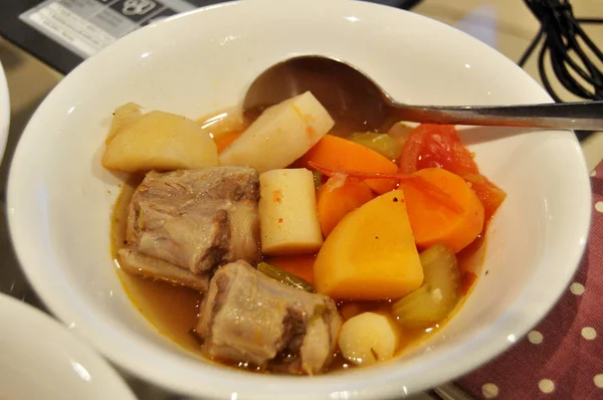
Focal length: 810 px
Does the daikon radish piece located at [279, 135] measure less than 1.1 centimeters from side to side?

No.

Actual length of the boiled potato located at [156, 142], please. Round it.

About 4 centimeters.

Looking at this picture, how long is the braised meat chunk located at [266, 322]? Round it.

About 5 centimeters.

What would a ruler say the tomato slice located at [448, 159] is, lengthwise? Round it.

About 5 centimeters.

